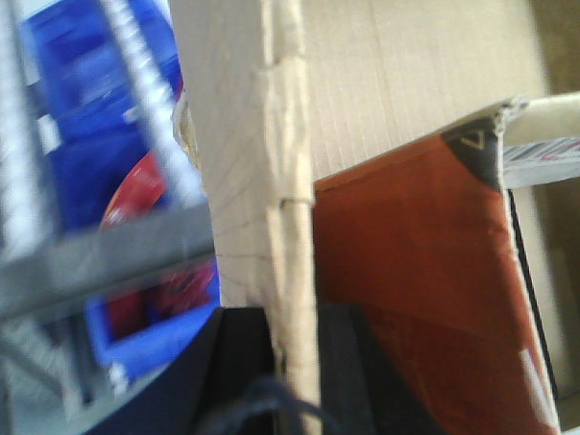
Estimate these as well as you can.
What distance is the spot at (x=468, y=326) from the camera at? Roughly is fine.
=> 0.12m
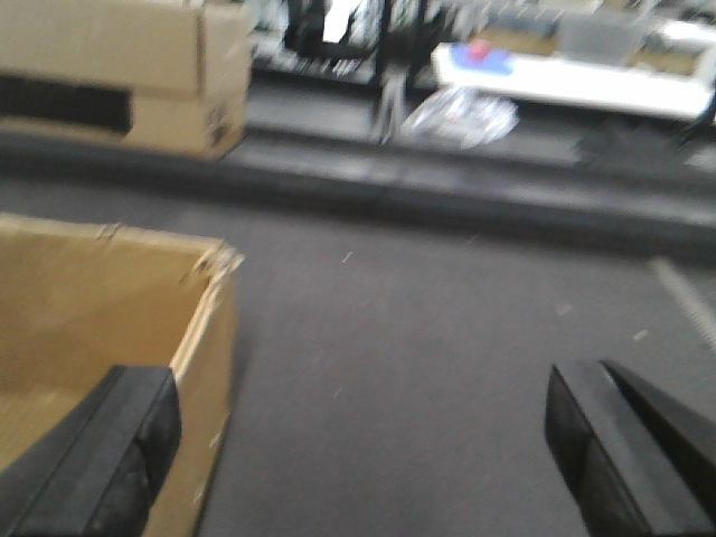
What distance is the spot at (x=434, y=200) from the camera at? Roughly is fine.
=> 0.97m
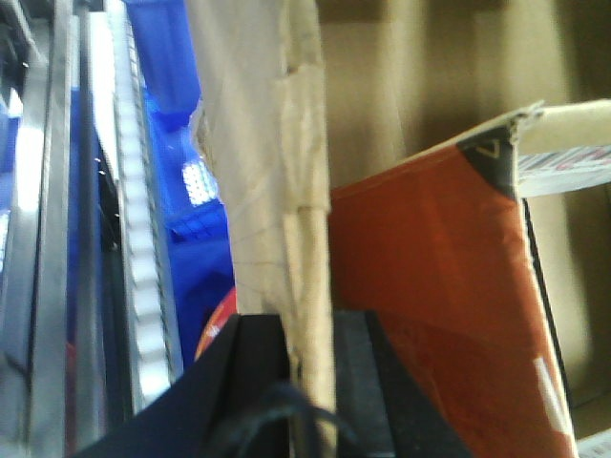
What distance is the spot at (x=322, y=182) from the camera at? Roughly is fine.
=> 0.08m
